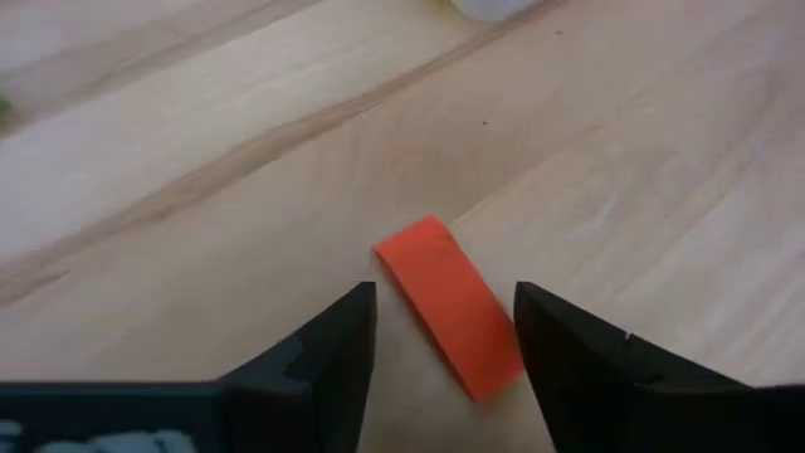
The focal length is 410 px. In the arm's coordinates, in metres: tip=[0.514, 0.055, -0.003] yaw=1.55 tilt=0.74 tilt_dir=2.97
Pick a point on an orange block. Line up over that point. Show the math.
Orange block: pixel (448, 293)
Spot straight below the gripper: (442, 298)
Error right in the image ≈ 0.001 m
Error up in the image ≈ 0.001 m
Image right, in the arm's axes = (cos(yaw), sin(yaw)) = (cos(1.55), sin(1.55)) = (0.021, 1.000)
Image up, in the arm's axes = (-sin(yaw), cos(yaw)) = (-1.000, 0.021)
Move = error right × image right + error up × image up = 0.001 × (0.021, 1.000) + 0.001 × (-1.000, 0.021) = (-0.001, 0.001) m
Target = tip + move = (0.514, 0.055) + (-0.001, 0.001) = (0.513, 0.056) m
Length of the move = √((-0.001)² + 0.001²) = 0.001 m
Lined up before moving (within 0.02 m)? 0.001 < 0.02, so yes
